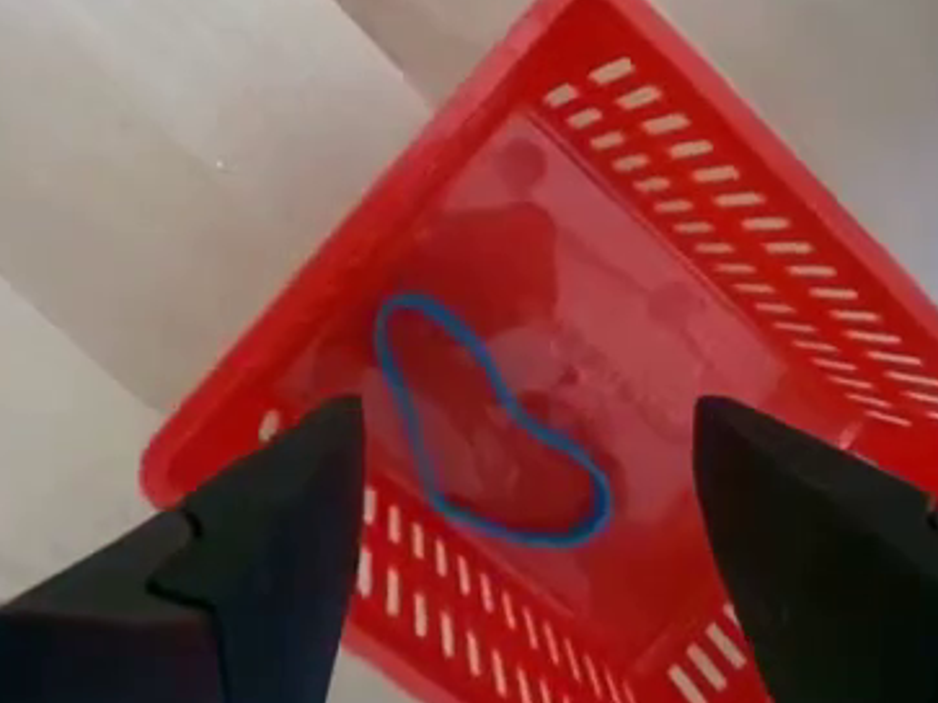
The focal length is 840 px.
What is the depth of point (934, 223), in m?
0.215
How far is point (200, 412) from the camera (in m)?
0.131
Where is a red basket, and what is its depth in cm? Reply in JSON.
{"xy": [600, 213], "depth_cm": 19.6}
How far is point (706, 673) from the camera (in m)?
0.204
